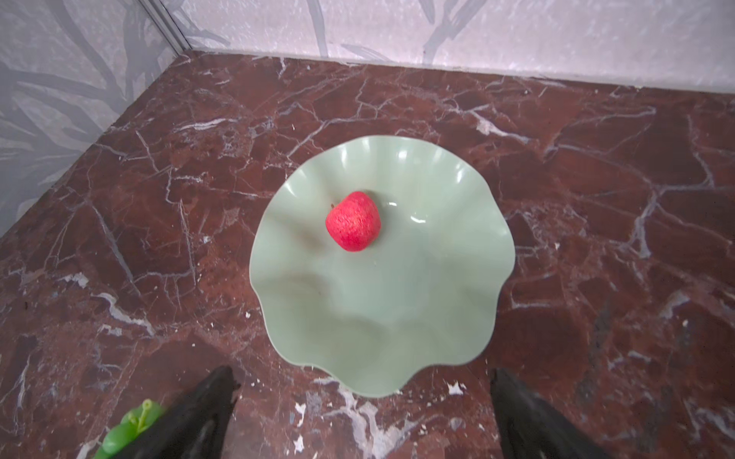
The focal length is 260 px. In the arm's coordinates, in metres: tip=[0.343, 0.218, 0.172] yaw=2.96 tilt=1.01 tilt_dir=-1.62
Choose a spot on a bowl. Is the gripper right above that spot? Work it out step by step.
Bowl: pixel (384, 311)
Where the gripper would land: (384, 384)
Error right in the image ≈ -0.003 m
Error up in the image ≈ 0.059 m
Image right, in the arm's axes = (cos(yaw), sin(yaw)) = (cos(2.96), sin(2.96)) = (-0.984, 0.181)
Image up, in the arm's axes = (-sin(yaw), cos(yaw)) = (-0.181, -0.984)
Move = error right × image right + error up × image up = -0.003 × (-0.984, 0.181) + 0.059 × (-0.181, -0.984) = (-0.008, -0.059) m
New position = tip + move = (0.343, 0.218) + (-0.008, -0.059) = (0.335, 0.159) m
Distance to move = √((-0.008)² + (-0.059)²) = 0.060 m
Lined up (within 0.02 m)? 0.060 ≥ 0.02, so no
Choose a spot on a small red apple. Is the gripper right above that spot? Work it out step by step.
Small red apple: pixel (353, 218)
Where the gripper would land: (384, 384)
Error right in the image ≈ -0.024 m
Error up in the image ≈ 0.134 m
Image right, in the arm's axes = (cos(yaw), sin(yaw)) = (cos(2.96), sin(2.96)) = (-0.984, 0.181)
Image up, in the arm's axes = (-sin(yaw), cos(yaw)) = (-0.181, -0.984)
Move = error right × image right + error up × image up = -0.024 × (-0.984, 0.181) + 0.134 × (-0.181, -0.984) = (-0.001, -0.136) m
New position = tip + move = (0.343, 0.218) + (-0.001, -0.136) = (0.342, 0.082) m
Distance to move = √((-0.001)² + (-0.136)²) = 0.136 m
Lined up (within 0.02 m)? 0.136 ≥ 0.02, so no
